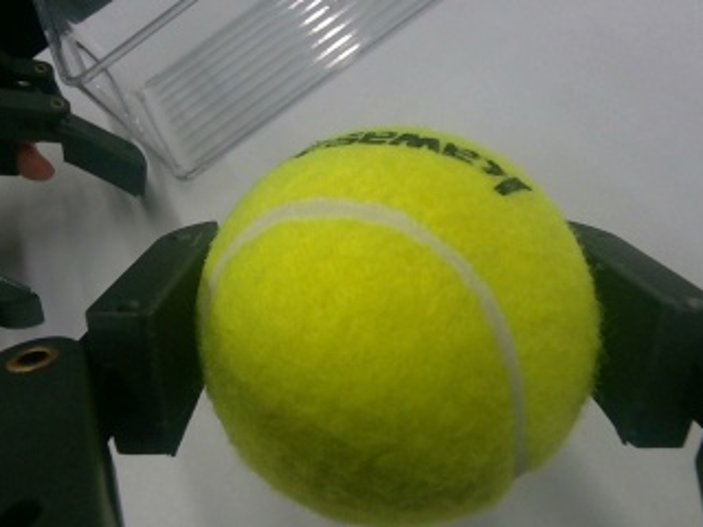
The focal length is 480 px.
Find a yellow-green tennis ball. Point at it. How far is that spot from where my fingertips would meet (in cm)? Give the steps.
Where the fingertips would meet: at (386, 291), depth ≈ 11.2 cm
Yellow-green tennis ball: at (400, 330), depth ≈ 6.2 cm
Ahead = object depth - fingertip depth = 6.2 - 11.2 = -5.0 cm
Right of the fingertips ≈ -0.2 cm
Down from the fingertips ≈ 0.2 cm
Total distance = √(ahead² + right² + down²) = √((-5.0)² + (-0.2)² + 0.2²) = 5.0 cm
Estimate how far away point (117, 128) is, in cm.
28.4
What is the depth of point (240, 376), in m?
0.069
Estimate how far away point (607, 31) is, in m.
0.205
